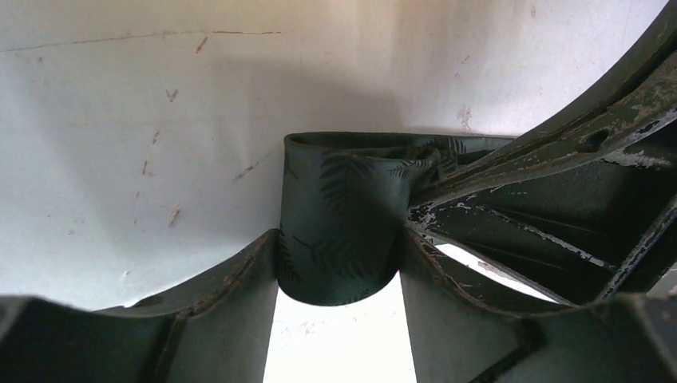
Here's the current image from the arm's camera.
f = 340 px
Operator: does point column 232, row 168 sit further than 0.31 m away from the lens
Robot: no
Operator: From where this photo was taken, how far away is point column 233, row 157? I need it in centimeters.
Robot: about 13.2 cm
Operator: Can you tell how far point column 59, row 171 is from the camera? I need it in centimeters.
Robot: about 10.6 cm
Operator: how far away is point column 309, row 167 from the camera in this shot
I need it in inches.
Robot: about 4.6 in
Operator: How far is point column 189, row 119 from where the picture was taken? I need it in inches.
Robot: about 4.7 in
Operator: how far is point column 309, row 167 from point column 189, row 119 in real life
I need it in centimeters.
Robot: about 4.6 cm
